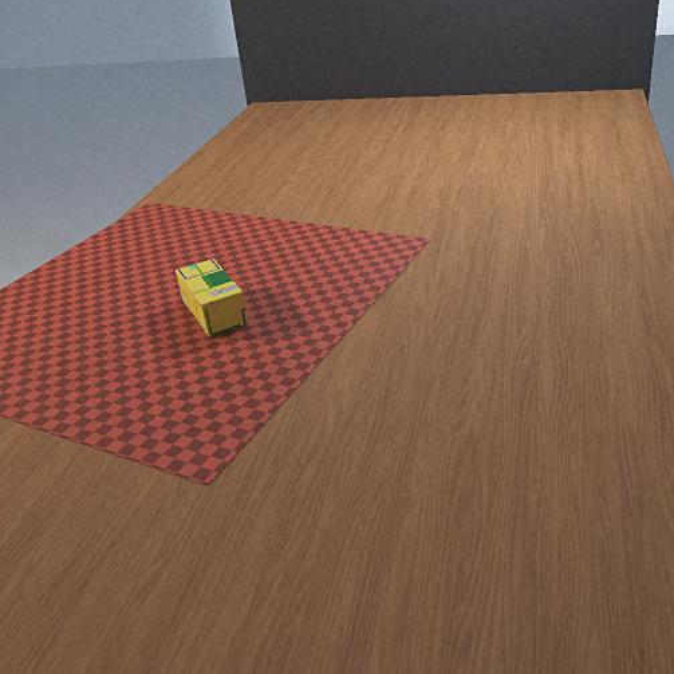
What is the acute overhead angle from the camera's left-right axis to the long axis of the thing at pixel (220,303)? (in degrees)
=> 63°
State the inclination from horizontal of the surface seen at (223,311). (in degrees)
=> 90°
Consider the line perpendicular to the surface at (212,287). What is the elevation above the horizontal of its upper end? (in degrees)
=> 90°
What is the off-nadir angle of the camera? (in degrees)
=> 58°
